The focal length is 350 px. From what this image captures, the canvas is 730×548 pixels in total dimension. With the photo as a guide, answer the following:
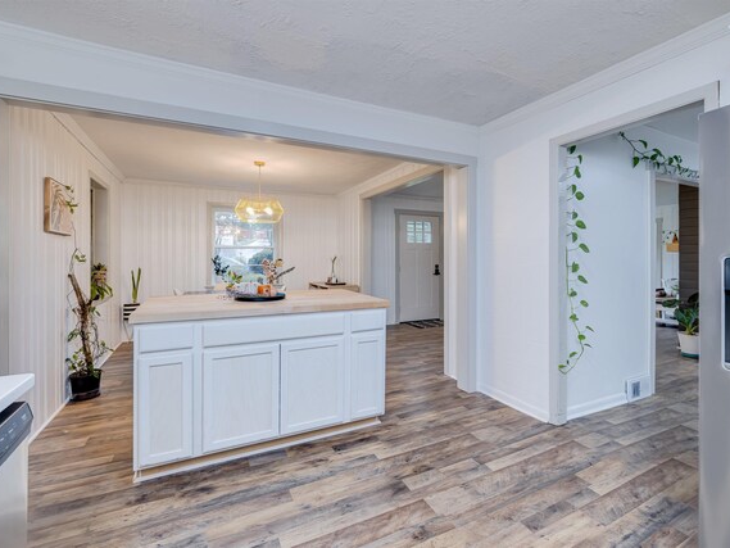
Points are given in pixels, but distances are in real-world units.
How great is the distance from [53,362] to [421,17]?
361 cm

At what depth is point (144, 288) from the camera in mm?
5400

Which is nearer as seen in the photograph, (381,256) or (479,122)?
(479,122)

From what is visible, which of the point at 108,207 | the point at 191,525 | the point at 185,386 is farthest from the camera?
the point at 108,207

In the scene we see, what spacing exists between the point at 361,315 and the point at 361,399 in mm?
619

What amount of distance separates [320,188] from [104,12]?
416 cm

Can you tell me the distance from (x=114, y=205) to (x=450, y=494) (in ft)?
17.4

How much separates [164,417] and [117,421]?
3.67 ft

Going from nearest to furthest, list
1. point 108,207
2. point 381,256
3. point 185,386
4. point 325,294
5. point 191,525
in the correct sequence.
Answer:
point 191,525
point 185,386
point 325,294
point 108,207
point 381,256

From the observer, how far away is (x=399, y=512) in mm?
1745

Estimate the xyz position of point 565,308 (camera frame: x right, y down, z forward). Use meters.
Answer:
(1.53, 0.27, 2.65)

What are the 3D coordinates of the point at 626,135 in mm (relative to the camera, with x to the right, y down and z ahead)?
(2243, -1183, 2955)

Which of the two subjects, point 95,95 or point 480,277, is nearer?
point 95,95

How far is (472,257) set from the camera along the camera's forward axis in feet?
10.9

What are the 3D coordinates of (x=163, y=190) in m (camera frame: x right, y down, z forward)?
(-3.07, -1.28, 5.48)

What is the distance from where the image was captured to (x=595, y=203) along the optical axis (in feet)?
9.29

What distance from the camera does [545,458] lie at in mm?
2197

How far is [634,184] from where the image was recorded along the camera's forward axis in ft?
9.93

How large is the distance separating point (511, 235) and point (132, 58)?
2.96m

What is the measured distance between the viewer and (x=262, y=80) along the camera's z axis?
2445mm

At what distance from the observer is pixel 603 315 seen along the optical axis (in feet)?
9.52

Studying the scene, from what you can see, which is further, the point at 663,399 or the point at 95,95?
the point at 663,399

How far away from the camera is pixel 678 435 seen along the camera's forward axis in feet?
8.03
